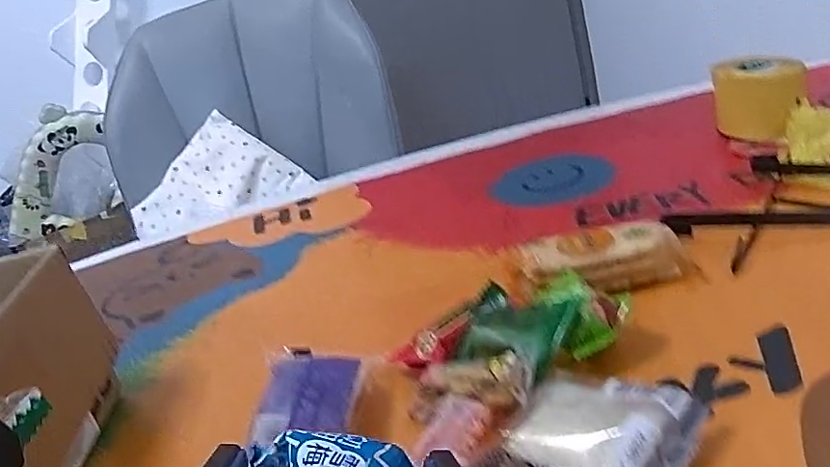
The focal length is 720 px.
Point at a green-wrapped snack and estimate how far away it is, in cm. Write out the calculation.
Location: (535, 332)
Edges: (473, 319), (564, 343)
Apparent size = sqrt((564 - 473)^2 + (343 - 319)^2) = 94 px
Real size: about 4.3 cm
Distance from the camera = focal length * real size / apparent size = 720 * 4.3 / 94 = 32.9 cm
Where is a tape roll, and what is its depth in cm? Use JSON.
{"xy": [754, 93], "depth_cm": 45.9}
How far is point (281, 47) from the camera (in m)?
1.110
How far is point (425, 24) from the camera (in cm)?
194.0
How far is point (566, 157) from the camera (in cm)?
54.5
